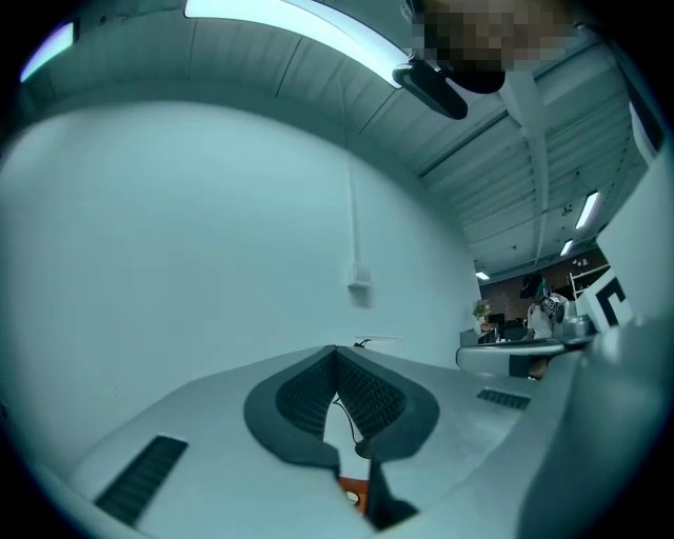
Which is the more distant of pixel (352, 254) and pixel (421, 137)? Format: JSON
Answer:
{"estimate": "pixel (421, 137)"}
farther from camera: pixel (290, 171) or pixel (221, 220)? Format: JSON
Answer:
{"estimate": "pixel (290, 171)"}
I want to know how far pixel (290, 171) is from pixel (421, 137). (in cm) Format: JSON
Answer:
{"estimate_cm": 128.3}
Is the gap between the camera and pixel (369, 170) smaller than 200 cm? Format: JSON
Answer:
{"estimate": true}
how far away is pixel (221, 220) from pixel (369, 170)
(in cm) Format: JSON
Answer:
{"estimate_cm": 91.5}
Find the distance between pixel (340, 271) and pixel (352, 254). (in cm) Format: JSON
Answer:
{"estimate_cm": 9.9}
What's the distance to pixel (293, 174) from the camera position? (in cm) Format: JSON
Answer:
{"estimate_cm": 61.4}
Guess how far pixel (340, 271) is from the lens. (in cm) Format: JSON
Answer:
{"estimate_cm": 60.0}
